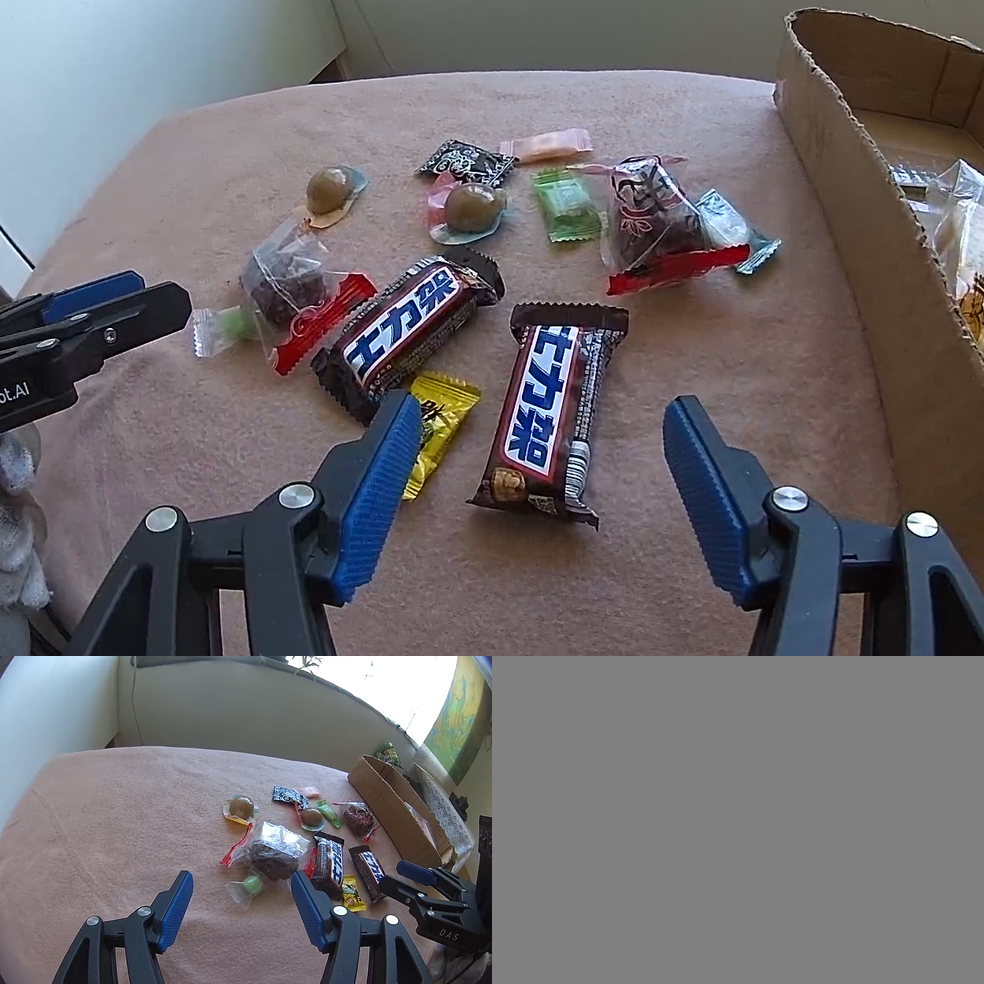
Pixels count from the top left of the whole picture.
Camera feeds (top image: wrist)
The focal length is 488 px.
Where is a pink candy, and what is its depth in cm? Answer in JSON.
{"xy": [547, 143], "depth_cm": 24.7}
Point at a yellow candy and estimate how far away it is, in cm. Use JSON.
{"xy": [444, 419], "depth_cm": 15.4}
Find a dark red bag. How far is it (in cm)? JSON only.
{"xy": [649, 220], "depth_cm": 16.8}
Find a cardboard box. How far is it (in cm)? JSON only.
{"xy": [841, 159], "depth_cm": 15.8}
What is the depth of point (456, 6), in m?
0.639
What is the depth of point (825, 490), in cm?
12.4
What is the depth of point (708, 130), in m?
0.243
